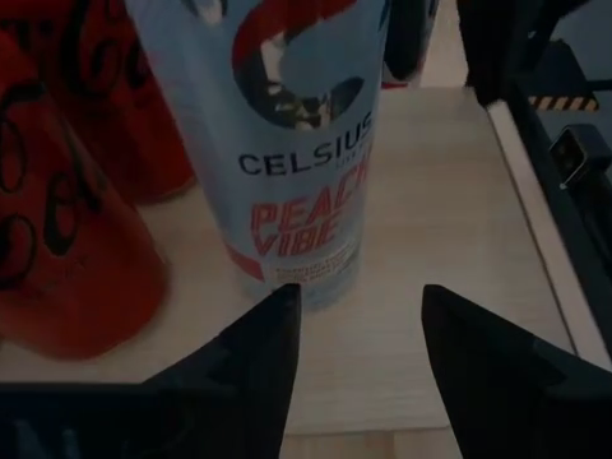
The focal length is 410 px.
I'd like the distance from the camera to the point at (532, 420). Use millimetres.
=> 58 millimetres.
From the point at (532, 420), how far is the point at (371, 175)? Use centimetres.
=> 18.1 centimetres.
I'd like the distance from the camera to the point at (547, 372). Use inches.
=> 2.4 inches.
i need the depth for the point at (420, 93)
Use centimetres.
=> 26.4 centimetres.
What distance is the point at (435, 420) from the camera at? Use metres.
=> 0.158 metres.
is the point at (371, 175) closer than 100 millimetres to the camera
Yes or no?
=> No.
